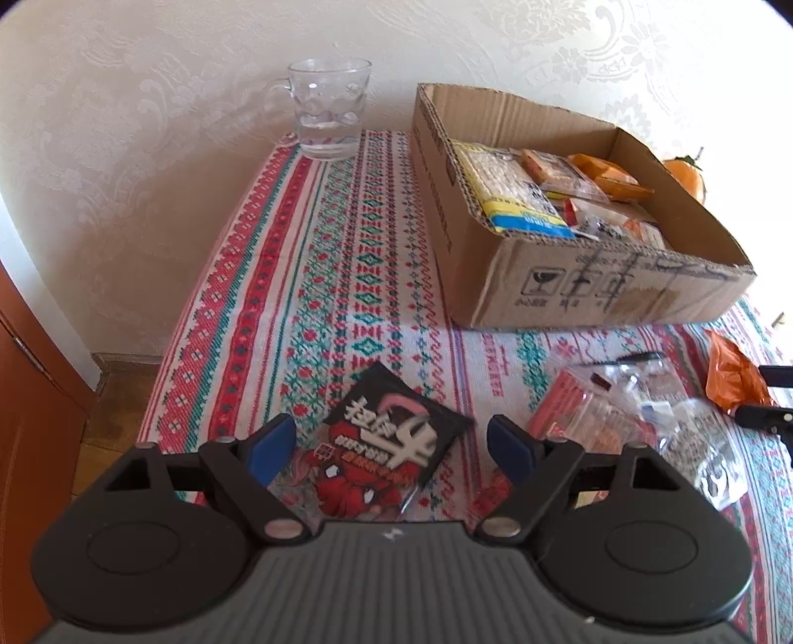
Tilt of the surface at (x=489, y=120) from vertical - 2 deg
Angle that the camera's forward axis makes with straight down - 40 deg
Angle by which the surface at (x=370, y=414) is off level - 6 deg
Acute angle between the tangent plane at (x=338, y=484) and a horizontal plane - 20 deg
